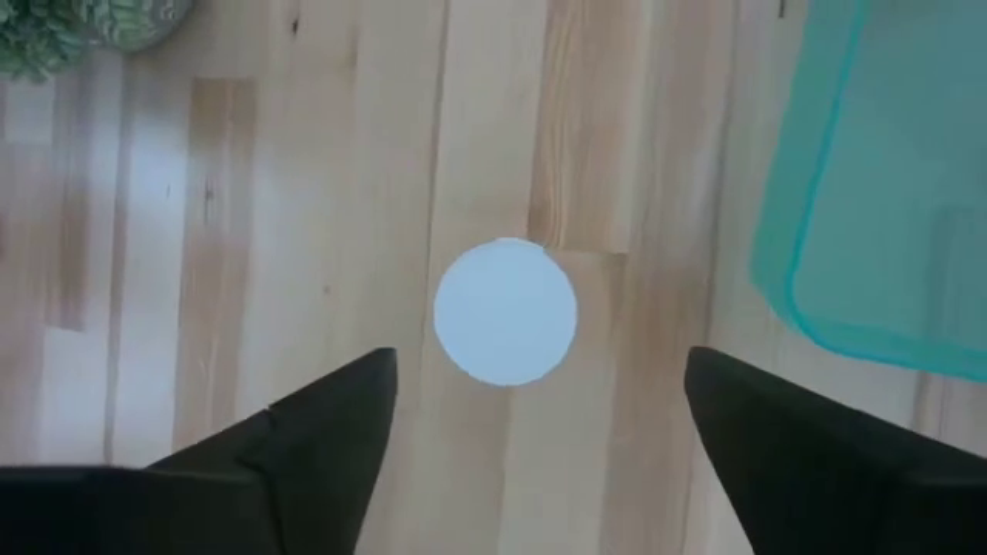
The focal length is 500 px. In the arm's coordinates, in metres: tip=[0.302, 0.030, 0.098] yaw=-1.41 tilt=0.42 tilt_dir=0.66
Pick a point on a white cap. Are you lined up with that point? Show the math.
White cap: at (506, 310)
Spot straight below the gripper: (560, 339)
Error right in the picture ≈ -0.017 m
Error up in the picture ≈ 0.009 m
Picture right, in the arm's axes = (cos(yaw), sin(yaw)) = (cos(-1.41), sin(-1.41)) = (0.160, -0.987)
Picture up, in the arm's axes = (-sin(yaw), cos(yaw)) = (0.987, 0.160)
Move = error right * picture right + error up * picture up = -0.017 * (0.160, -0.987) + 0.009 * (0.987, 0.160) = (0.006, 0.018) m
Target = tip + move = (0.302, 0.030) + (0.006, 0.018) = (0.308, 0.048) m
Length of the move = sqrt(0.006^2 + 0.018^2) = 0.019 m
Lined up (within 0.02 m)? 0.019 < 0.02, so yes
